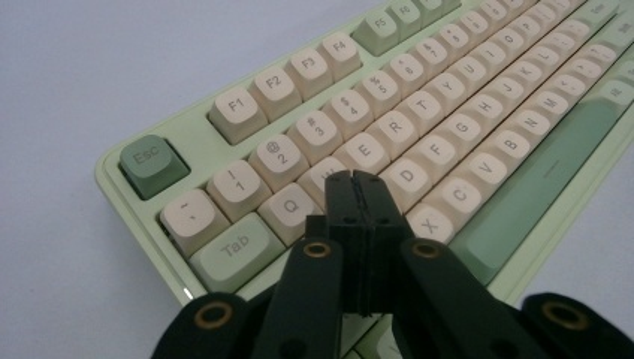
The breadth of the Esc key is about two centimetres.
A string stretched from the long space bar @ (534, 180) to the Esc key @ (153, 163) would measure fifteen centimetres.
In camera coordinates, the Esc key has a depth of eleven centimetres.
Along the camera's viewing axis, the long space bar is thirteen centimetres out.
